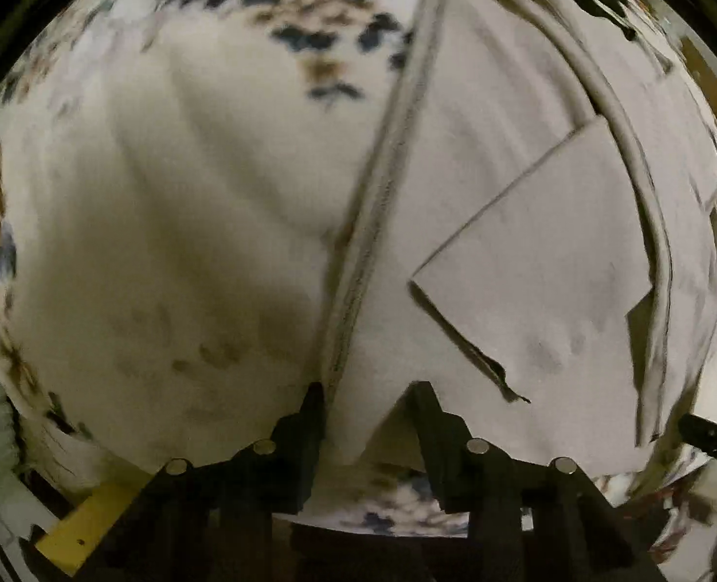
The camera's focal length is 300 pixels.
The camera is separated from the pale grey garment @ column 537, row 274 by 10 centimetres.
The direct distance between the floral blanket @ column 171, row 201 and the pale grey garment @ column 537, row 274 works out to 14 centimetres.
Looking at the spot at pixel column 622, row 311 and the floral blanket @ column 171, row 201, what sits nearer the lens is the floral blanket @ column 171, row 201.
